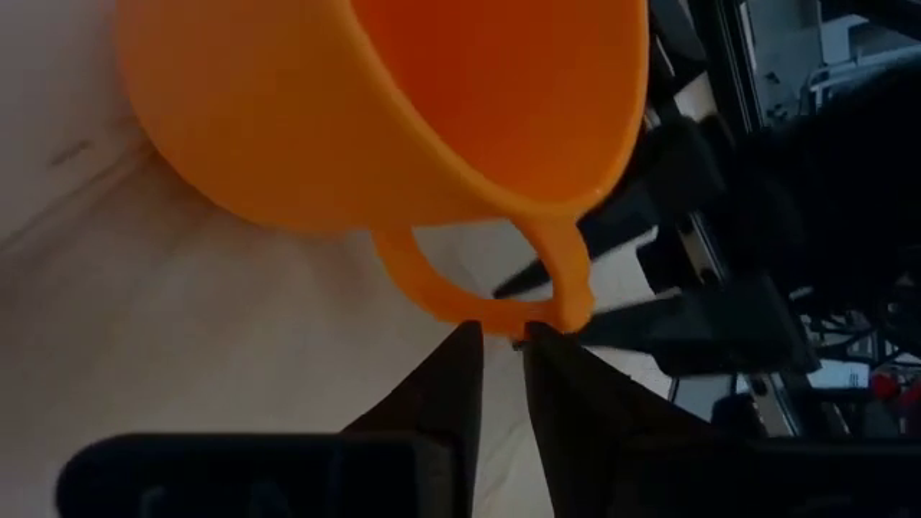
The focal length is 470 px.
**Is the orange mug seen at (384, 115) right of the gripper or left of it?**
Left.

**Quick one: lateral offset from the jaws to the handle?**
Left by 0.012m.

**Work out whether, in its camera frame, the gripper shifts up or down to point straight at the orange mug.**
Up.

